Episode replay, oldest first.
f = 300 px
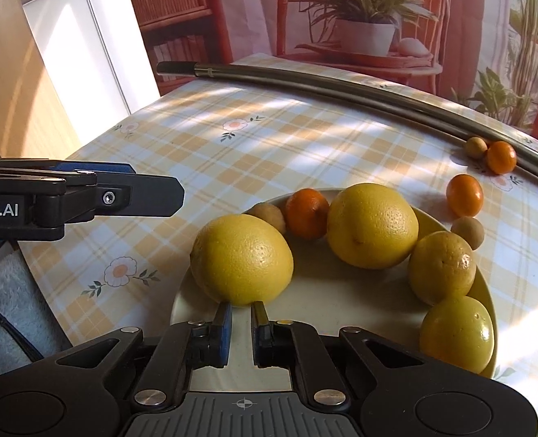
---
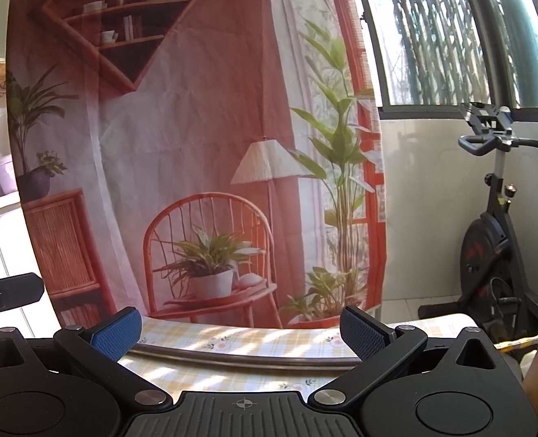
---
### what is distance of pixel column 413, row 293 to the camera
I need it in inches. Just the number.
59.1

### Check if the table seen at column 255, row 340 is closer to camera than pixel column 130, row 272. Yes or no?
yes

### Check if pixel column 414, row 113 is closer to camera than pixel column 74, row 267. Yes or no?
no

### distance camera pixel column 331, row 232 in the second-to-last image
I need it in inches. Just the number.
7.1

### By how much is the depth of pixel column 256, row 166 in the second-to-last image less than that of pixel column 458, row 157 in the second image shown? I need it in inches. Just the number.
39.4

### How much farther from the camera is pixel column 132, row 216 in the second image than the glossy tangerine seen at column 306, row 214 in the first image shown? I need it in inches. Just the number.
23.0

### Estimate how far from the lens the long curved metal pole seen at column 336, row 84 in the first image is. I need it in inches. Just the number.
14.5

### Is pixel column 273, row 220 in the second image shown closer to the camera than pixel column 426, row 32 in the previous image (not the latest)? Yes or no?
no

